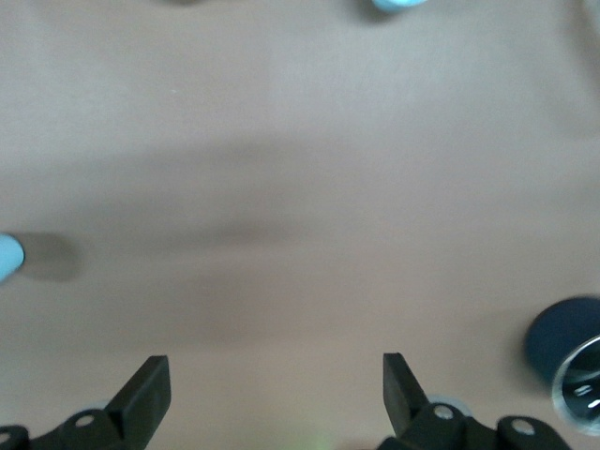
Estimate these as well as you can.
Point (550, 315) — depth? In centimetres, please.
Looks like 52.3 cm.

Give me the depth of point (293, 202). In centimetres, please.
Point (293, 202) sits about 49.7 cm away.

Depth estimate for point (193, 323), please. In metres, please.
It's roughly 0.567 m from the lens.

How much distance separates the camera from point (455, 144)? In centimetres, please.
Depth: 46.4 cm.

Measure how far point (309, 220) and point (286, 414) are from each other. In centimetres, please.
Around 35.3 cm, point to point.

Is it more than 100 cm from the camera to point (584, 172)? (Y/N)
N

